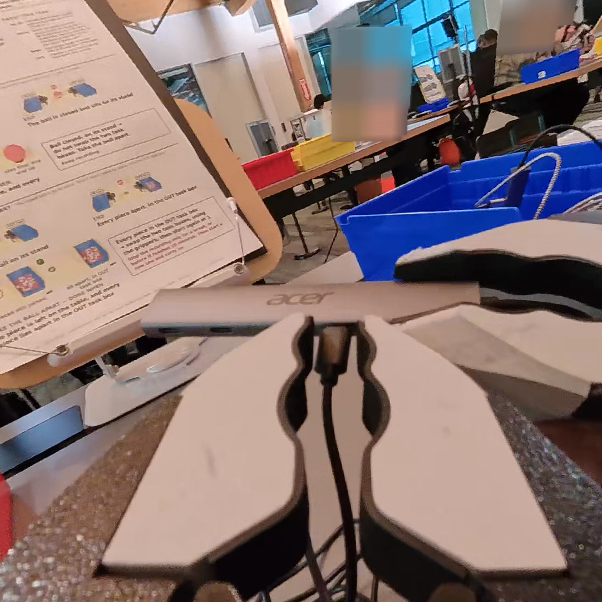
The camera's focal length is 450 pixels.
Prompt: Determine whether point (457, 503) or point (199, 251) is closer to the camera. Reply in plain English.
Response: Of point (457, 503) and point (199, 251), the camera is closer to point (457, 503).

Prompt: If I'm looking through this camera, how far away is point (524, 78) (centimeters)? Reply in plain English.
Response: The picture puts point (524, 78) at a depth of 310.4 cm.

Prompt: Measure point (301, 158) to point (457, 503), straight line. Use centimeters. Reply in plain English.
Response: The actual distance between point (301, 158) and point (457, 503) is close to 205.2 cm.

